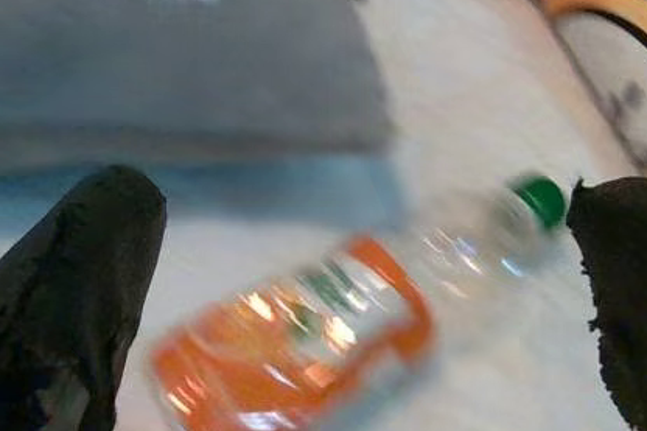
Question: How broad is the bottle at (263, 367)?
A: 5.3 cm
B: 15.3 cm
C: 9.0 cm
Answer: A

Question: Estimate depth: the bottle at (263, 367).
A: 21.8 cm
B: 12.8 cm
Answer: A

